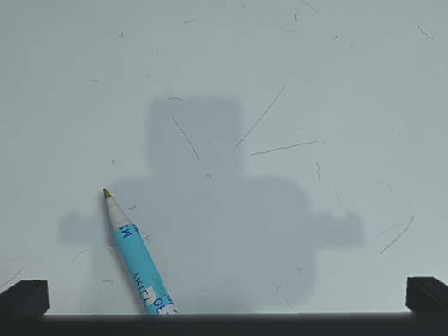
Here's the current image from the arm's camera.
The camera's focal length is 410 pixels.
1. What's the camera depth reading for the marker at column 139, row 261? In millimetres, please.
225 mm
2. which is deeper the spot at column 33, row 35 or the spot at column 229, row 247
the spot at column 33, row 35
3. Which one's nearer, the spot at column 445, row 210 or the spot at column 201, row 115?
the spot at column 445, row 210
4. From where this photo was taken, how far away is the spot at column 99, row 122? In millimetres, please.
283 mm
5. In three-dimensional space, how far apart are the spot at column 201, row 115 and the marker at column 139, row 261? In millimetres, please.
107 mm
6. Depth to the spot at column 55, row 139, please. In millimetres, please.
280 mm
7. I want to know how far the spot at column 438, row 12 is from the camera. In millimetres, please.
299 mm
